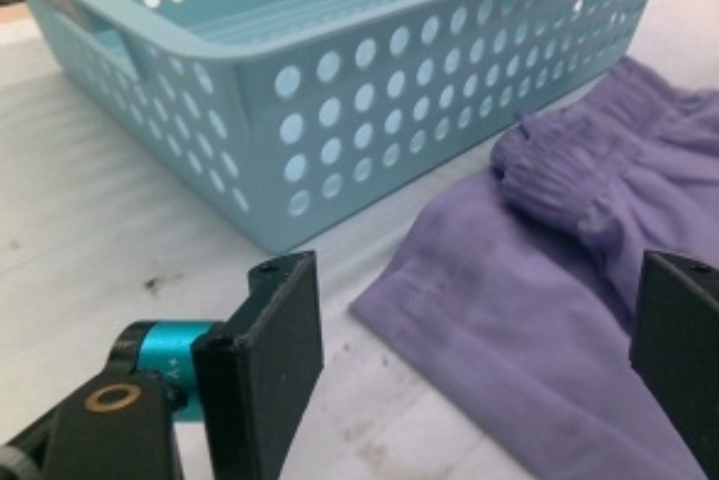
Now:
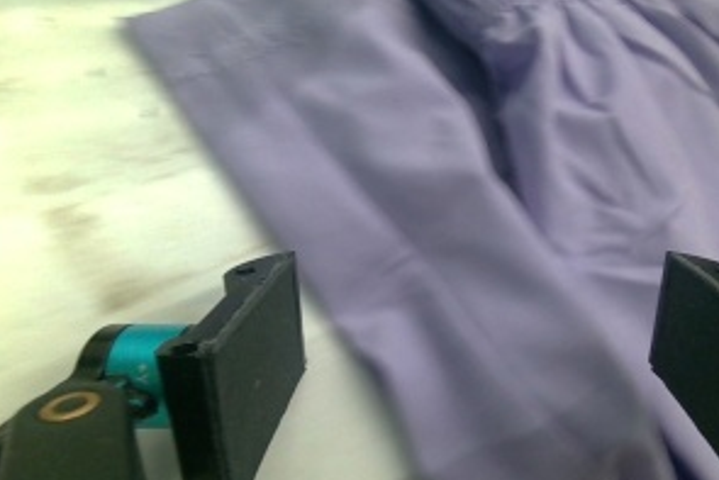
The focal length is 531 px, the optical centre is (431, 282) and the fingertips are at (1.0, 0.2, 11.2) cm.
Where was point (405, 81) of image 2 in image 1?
[539, 287]
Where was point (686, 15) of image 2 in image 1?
out of view
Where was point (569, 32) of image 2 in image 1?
[635, 197]
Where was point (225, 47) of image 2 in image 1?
[414, 302]
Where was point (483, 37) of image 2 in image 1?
[579, 229]
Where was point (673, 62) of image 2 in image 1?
out of view
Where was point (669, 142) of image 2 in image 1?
out of view
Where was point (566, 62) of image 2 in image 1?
[642, 221]
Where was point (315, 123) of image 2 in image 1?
[488, 338]
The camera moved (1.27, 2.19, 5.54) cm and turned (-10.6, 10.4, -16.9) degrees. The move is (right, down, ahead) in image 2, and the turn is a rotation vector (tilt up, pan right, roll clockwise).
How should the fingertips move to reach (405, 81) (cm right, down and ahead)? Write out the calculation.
In image 1: (539, 287)
Lens distortion: small
With the camera's turn undone = (539, 287) rotated by (10.6, -10.4, 16.9) degrees = (451, 207)
Disparity in y = 207 - 81 = 126 px
Pixels from centre = 207 - 282 = -75 px
Depth = (focal length * move down - pixels from centre * move ahead) / disparity = (531 * 2.19 - (-75) * 5.54) / 126 = (1162.89 - (-415.5)) / 126 = 1578.39 / 126 = 12.5 cm
Right of the camera = (x - centre x) * depth / focal length = (405 - 431) * 12.5 / 531 = -0.6 cm
Down from the camera = (y - centre y) * depth / focal length = (81 - 282) * 12.5 / 531 = -4.7 cm
Offset = (right, down, depth) - fingertips = (-0.6, -4.7, 12.5) - (1.0, 0.2, 11.2) = (-1.6, -4.9, 1.3) cm
Would the fingertips close on that exact spot? no
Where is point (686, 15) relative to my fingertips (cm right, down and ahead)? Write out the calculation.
In image 1: out of view, so can't triangulate
Depth by eye ~ 20.5 cm
Right of the camera = (x - centre x) * depth / focal length = (686 - 431) * 20.5 / 531 = 9.8 cm
Down from the camera = (y - centre y) * depth / focal length = (15 - 282) * 20.5 / 531 = -10.3 cm
Offset = (right, down, depth) - fingertips = (9.8, -10.3, 20.5) - (1.0, 0.2, 11.2) = (8.8, -10.5, 9.3) cm
Would the fingertips close on that exact spot? no
